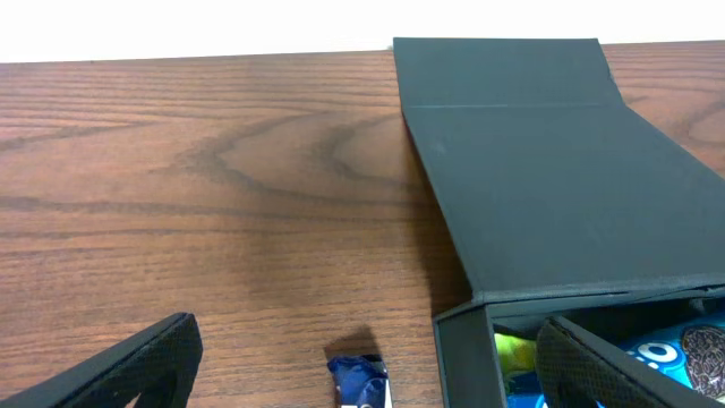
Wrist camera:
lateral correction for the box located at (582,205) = Right
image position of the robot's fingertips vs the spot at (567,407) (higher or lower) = Higher
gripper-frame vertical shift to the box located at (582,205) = 3 centimeters down
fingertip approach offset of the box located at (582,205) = 13 centimeters
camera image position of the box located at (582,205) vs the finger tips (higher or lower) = Higher
